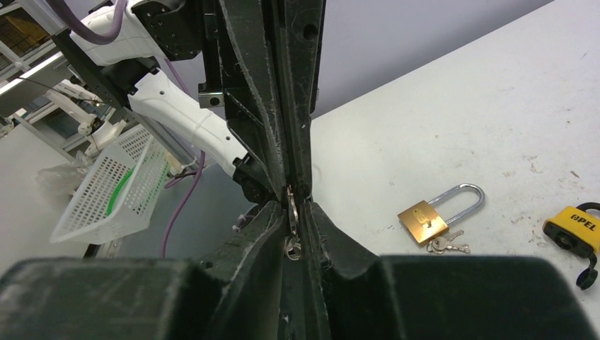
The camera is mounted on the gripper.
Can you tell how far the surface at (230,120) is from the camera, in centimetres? 19.1 cm
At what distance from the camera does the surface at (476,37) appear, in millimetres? 702 mm
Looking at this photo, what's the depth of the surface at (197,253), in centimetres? 61.1 cm
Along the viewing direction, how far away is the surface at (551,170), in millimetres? 401 mm
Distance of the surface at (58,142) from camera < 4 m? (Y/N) Y
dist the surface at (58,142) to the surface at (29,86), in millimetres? 2185 mm
